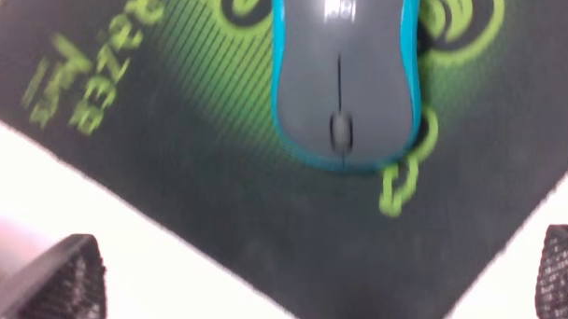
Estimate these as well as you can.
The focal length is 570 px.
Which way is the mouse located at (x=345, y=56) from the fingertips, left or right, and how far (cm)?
1.8 cm right

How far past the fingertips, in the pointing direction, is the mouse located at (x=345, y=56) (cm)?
10.4 cm

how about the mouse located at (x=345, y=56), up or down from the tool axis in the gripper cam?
Up

